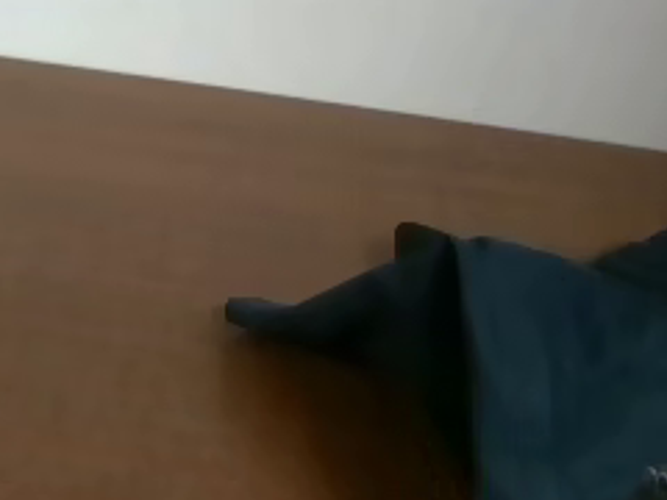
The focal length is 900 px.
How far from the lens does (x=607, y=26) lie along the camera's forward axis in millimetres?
615

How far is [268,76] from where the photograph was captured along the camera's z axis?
0.62 metres

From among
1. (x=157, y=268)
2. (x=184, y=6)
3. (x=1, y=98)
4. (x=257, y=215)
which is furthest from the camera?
(x=184, y=6)

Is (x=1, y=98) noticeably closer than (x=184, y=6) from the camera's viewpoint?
Yes

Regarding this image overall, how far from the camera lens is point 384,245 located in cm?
48.7

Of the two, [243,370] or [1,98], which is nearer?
[243,370]

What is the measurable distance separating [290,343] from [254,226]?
95 mm

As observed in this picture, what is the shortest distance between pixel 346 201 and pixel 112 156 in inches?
5.40

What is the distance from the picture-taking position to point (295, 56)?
0.61m

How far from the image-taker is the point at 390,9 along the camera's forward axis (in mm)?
601

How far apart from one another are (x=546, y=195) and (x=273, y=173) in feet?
0.55

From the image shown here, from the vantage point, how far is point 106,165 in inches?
19.77

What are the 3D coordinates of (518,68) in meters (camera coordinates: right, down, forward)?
(0.123, -0.124, 0.628)

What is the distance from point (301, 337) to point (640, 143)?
1.205ft

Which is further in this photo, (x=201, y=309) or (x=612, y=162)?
(x=612, y=162)

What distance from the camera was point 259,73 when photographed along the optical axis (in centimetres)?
61.8

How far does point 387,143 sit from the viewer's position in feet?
1.95

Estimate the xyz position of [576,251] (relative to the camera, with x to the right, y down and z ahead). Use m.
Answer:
(0.130, 0.000, 0.519)

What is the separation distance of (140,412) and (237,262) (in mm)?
116

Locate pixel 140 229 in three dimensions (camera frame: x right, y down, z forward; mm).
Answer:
(-99, -11, 454)

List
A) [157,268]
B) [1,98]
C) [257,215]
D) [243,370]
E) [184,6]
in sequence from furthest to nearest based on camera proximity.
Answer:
[184,6], [1,98], [257,215], [157,268], [243,370]

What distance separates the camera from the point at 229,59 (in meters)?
0.61
